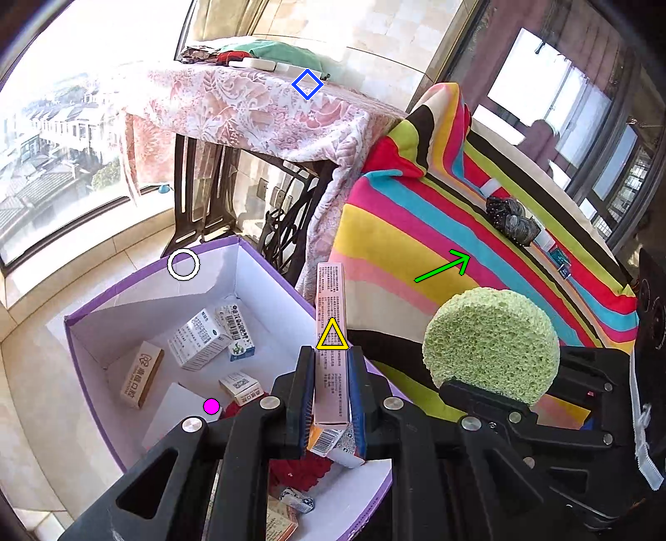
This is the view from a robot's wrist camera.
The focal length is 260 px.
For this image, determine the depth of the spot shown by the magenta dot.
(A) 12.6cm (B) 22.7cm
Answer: (B) 22.7cm
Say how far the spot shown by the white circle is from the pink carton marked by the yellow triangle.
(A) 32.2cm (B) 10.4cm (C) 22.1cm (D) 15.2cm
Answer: (C) 22.1cm
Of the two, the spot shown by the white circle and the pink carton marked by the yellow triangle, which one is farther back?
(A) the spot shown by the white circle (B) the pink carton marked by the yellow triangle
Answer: (A) the spot shown by the white circle
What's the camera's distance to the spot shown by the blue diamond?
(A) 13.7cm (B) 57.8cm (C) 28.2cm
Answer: (C) 28.2cm
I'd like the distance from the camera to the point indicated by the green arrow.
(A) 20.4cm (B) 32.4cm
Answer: (A) 20.4cm
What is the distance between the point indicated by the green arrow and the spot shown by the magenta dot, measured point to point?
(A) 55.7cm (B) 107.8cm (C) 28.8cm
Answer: (C) 28.8cm
